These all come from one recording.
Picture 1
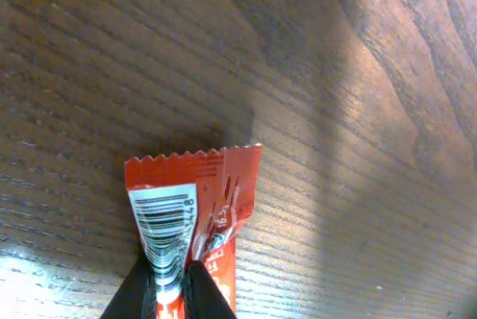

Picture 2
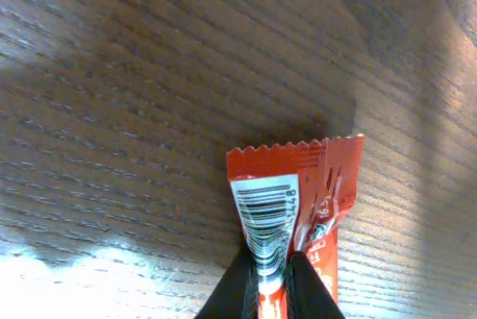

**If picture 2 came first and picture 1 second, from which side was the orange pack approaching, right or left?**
right

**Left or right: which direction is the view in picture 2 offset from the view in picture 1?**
left

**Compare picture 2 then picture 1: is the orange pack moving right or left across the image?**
left

